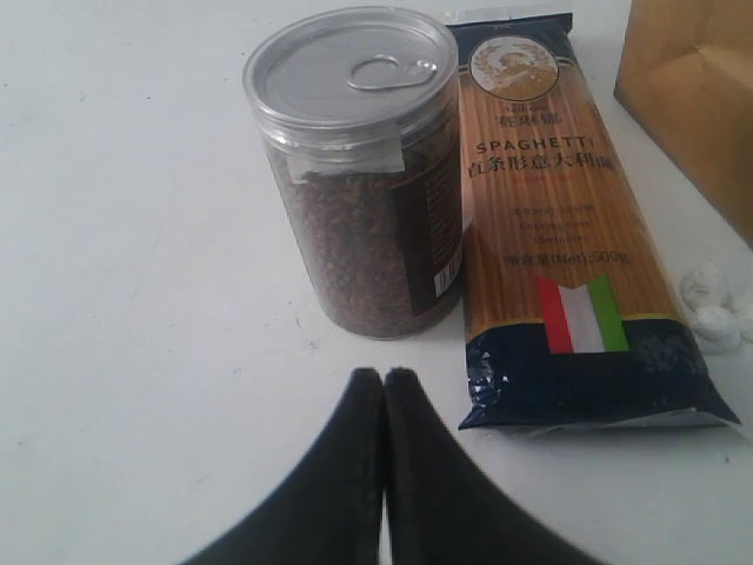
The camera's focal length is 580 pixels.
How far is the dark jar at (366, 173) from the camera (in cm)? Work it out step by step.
Physical size ≈ 6.8 cm
Edges: (283, 201), (460, 142)
Size in the image = sqrt((460 - 283)^2 + (201 - 142)^2) = 187 px
Distance = focal length * physical size / size in the image = 580 * 6.8 / 187 = 21.1 cm
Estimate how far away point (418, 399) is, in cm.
10.1
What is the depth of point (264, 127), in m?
0.190
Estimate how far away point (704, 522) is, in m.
0.198
